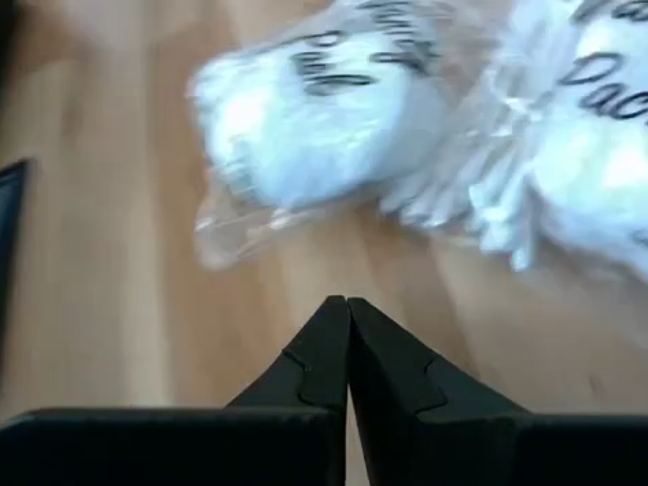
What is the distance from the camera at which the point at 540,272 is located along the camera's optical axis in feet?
0.388

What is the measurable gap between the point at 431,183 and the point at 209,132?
0.078 m

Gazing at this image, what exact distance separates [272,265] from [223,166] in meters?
0.034

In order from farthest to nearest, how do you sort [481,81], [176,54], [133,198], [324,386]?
[176,54]
[133,198]
[481,81]
[324,386]

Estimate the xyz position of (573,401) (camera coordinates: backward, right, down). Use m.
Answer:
(-0.106, 0.059, 0.037)

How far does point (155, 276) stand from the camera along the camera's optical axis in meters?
0.152

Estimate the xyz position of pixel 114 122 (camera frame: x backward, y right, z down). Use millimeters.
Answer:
(-188, -90, -52)

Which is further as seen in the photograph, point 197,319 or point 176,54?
point 176,54

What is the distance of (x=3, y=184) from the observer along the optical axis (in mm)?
182

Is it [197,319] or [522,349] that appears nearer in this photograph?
[522,349]

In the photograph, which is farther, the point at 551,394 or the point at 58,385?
the point at 58,385

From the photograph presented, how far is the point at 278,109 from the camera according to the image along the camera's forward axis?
0.419 feet

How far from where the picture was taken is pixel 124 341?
5.73 inches

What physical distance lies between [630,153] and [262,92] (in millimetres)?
96

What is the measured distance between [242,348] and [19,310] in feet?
0.314

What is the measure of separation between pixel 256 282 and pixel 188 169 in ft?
0.184

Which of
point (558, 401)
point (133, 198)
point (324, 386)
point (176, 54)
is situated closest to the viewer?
point (324, 386)

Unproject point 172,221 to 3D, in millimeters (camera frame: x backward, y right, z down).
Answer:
(-159, -55, -8)

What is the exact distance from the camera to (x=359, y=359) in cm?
8.5

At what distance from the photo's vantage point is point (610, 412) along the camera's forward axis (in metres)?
0.103

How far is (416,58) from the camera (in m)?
0.127

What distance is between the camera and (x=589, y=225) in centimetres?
10.1

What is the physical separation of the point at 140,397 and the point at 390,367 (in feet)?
0.327
